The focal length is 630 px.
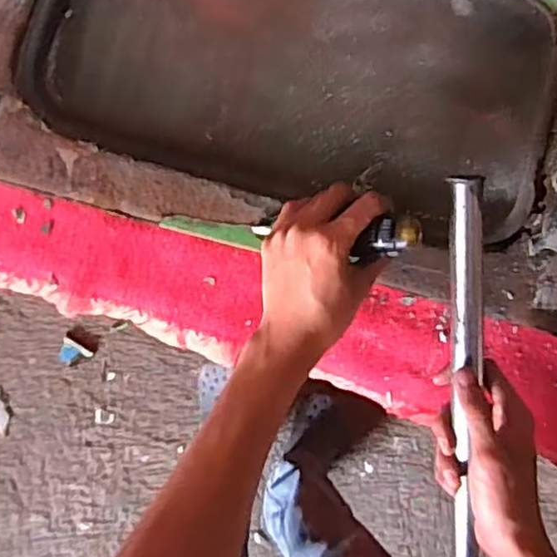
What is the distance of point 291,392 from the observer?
0.45 m

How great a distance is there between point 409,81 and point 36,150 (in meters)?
0.32

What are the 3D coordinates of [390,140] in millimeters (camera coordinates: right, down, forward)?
(102, -126, 545)

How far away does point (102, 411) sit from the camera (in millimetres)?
1278

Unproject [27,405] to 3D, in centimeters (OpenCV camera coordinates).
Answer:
(-43.7, 21.1, 127.4)

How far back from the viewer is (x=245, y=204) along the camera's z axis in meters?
0.53

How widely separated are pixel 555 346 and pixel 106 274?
429 mm

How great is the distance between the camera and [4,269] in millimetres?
610

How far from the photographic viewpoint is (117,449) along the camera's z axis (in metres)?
1.28

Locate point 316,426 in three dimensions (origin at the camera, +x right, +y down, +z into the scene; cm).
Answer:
(8.1, 26.6, 123.9)

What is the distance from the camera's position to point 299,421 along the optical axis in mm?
1248

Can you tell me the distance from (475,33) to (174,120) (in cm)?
28.7

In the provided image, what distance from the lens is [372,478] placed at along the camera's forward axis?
51.40 inches

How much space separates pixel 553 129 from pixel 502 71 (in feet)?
0.24

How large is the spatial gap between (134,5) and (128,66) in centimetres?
5.5

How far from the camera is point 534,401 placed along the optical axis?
60.4cm

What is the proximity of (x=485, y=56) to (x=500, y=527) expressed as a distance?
38.7 centimetres

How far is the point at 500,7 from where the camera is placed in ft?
1.75
